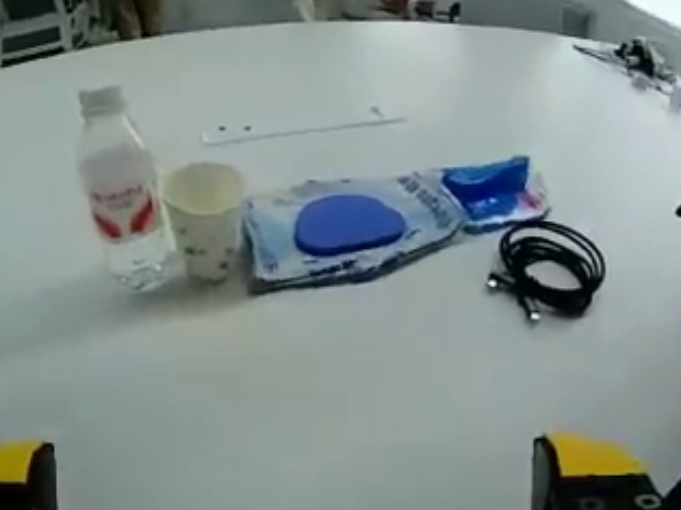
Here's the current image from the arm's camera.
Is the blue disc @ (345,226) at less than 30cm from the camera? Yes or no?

no

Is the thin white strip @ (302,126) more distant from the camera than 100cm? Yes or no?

no

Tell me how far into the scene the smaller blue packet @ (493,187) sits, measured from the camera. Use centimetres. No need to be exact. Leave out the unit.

50

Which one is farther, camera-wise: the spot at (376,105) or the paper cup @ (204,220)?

spot at (376,105)

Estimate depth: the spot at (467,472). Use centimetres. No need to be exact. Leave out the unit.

27

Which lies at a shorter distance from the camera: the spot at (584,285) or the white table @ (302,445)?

white table @ (302,445)

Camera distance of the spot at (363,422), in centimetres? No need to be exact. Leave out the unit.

29

